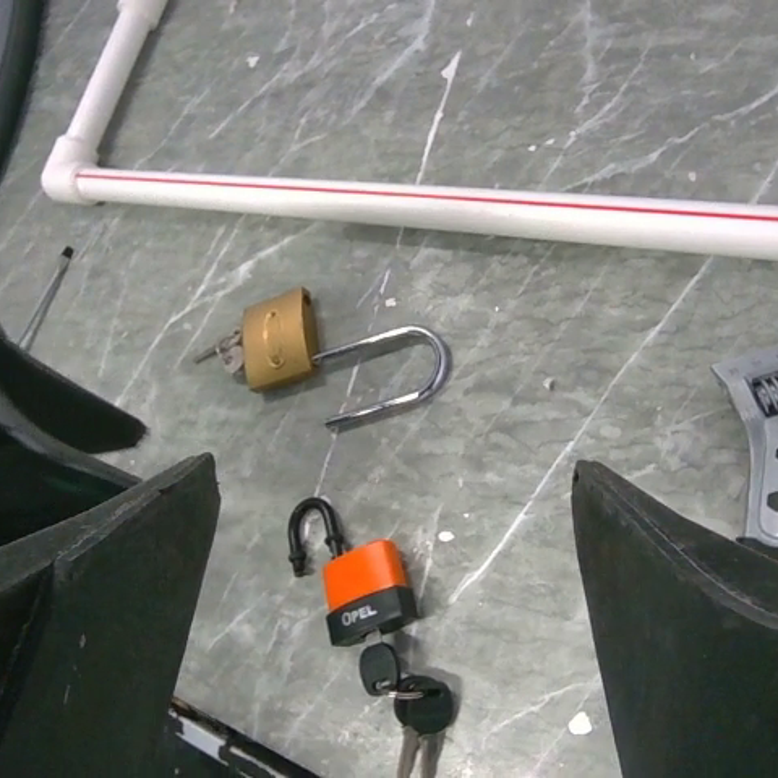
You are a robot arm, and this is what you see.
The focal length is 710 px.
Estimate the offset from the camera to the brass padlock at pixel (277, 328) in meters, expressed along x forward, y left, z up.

0.429, 0.085, 0.035

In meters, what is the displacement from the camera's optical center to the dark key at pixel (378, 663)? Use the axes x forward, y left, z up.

0.341, 0.019, -0.135

